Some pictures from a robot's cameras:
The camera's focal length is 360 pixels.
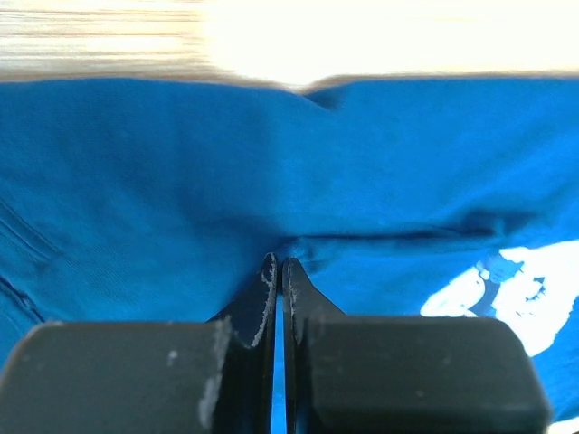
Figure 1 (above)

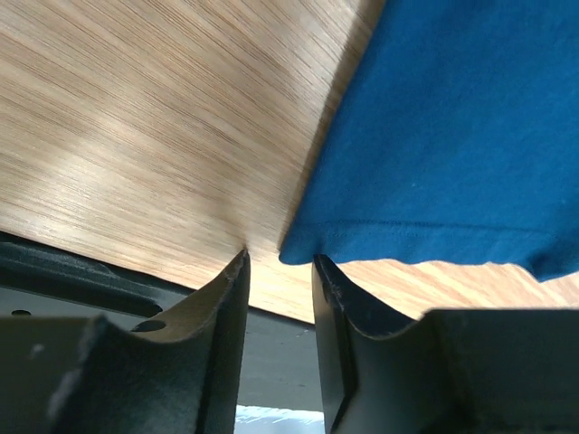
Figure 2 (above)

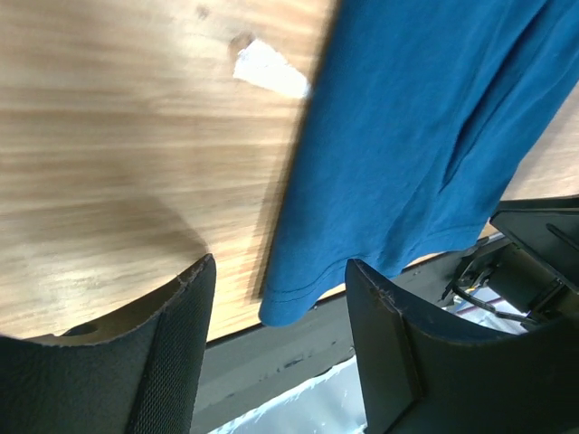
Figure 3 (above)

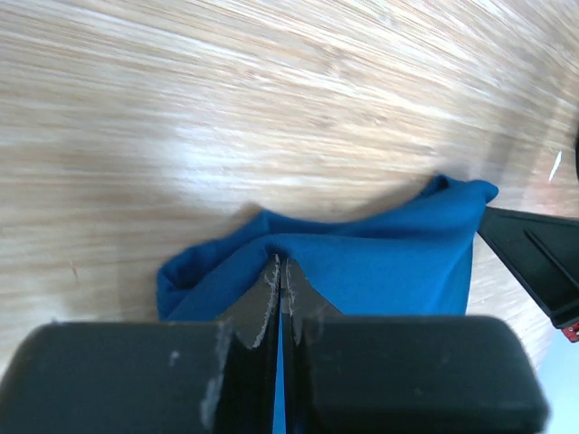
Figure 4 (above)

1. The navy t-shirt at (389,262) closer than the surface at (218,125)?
Nope
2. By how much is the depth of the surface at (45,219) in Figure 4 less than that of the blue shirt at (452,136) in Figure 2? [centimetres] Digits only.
2.2
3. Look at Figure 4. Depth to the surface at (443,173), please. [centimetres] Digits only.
22.7
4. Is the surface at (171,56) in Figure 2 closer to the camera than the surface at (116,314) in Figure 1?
Yep
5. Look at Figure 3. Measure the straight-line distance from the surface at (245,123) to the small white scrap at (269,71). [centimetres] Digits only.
1.9
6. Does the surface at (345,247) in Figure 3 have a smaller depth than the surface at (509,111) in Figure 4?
Yep
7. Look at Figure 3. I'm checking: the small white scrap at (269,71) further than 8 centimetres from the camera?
Yep
